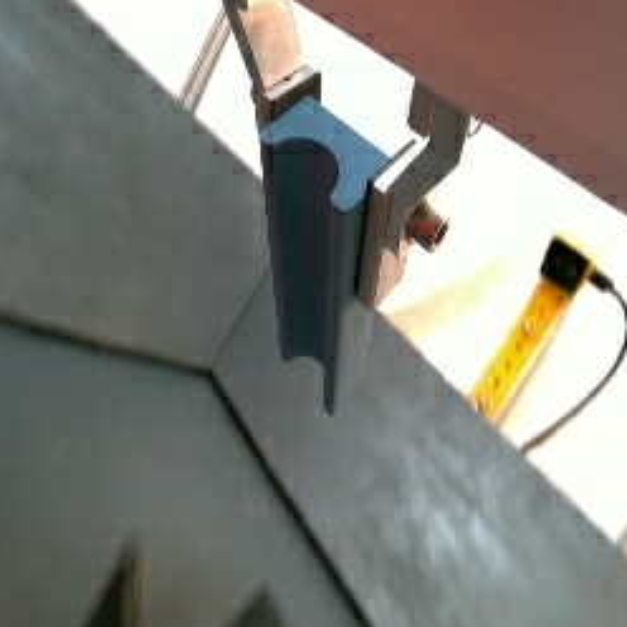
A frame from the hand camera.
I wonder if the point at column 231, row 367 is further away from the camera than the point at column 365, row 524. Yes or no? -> yes
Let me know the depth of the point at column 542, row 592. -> 0.308 m
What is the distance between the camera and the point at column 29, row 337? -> 0.271 m
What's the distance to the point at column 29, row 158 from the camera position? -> 0.279 m
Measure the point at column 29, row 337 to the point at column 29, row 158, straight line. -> 0.097 m
